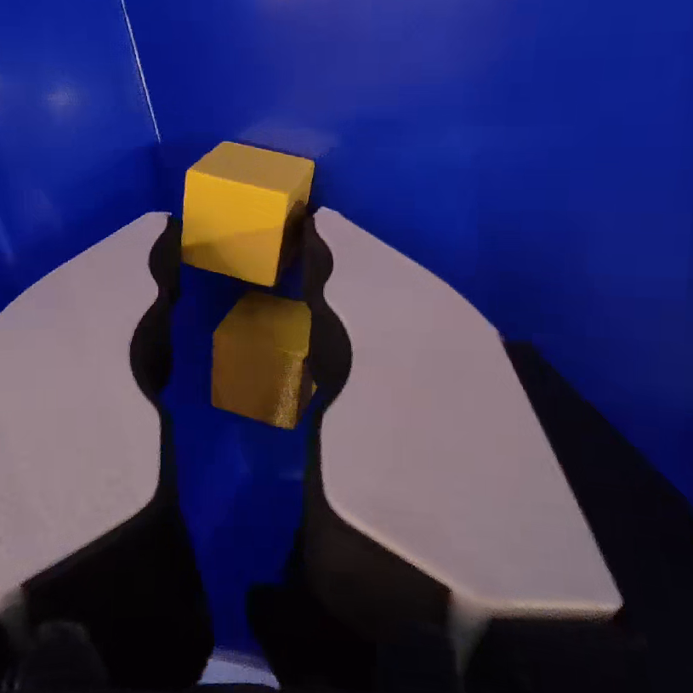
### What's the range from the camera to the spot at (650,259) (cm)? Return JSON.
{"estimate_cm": 13}

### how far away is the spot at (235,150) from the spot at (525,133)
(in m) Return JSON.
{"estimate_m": 0.05}

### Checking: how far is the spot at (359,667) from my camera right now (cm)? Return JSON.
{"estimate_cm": 14}

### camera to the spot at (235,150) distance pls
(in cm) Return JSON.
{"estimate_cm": 13}

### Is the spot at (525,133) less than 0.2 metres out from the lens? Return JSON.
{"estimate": true}

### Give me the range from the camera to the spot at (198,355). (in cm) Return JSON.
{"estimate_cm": 15}

